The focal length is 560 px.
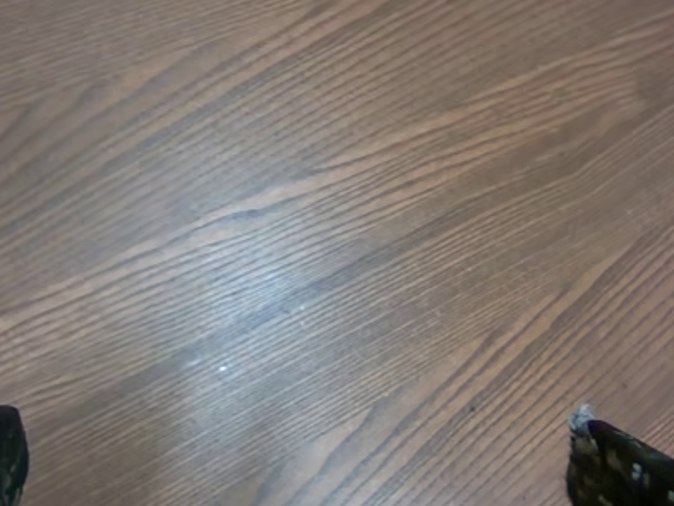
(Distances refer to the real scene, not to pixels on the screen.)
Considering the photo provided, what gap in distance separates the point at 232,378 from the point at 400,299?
128mm

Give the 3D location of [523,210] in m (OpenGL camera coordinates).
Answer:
(0.144, 0.033, -0.441)

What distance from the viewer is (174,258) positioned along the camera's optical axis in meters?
0.361

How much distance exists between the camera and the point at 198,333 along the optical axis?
0.354 meters

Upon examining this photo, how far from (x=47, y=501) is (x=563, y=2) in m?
0.554

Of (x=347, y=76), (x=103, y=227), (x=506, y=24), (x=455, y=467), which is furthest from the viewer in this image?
(x=506, y=24)

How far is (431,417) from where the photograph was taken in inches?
15.05

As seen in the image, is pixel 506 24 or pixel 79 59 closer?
pixel 79 59

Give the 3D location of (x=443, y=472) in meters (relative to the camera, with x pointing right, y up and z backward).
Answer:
(0.070, -0.146, -0.376)

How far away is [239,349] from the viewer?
35.9 centimetres

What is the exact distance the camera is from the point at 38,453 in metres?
0.315

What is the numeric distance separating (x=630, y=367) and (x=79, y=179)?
41.9 cm

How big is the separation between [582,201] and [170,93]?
329 millimetres

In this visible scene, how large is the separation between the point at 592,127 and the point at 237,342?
1.130 feet

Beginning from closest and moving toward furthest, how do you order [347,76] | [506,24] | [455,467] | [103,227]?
1. [103,227]
2. [455,467]
3. [347,76]
4. [506,24]

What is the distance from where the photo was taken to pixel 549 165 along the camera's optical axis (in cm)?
45.7

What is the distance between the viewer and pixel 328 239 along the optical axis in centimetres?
39.2

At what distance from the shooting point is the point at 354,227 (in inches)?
15.72

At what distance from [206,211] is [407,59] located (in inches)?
8.07

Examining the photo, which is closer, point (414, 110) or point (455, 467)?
point (455, 467)

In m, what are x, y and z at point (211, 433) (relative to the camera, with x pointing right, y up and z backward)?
(-0.078, -0.112, -0.343)

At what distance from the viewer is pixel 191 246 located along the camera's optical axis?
36.6 cm

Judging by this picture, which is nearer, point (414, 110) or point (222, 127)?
point (222, 127)
